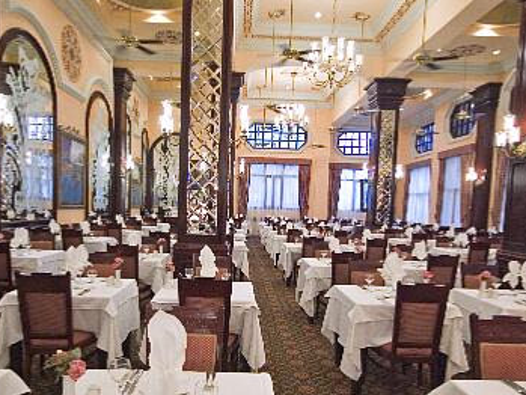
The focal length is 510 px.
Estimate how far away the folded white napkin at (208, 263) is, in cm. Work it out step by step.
Endpoints: (207, 244), (209, 278)
Physical span ≈ 31.4 cm
Span in pixels = √((209 - 207)² + (278 - 244)²) = 34 px
Depth = focal length × physical span / span in pixels = 510 × 31.4 / 34 = 471.0 cm
